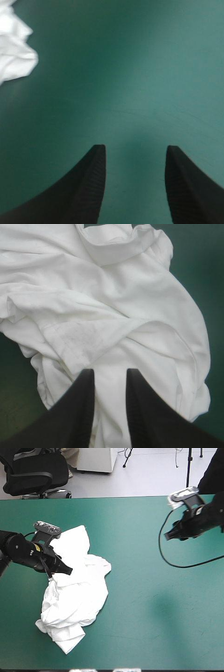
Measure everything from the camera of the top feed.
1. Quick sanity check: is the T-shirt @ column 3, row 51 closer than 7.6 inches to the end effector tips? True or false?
False.
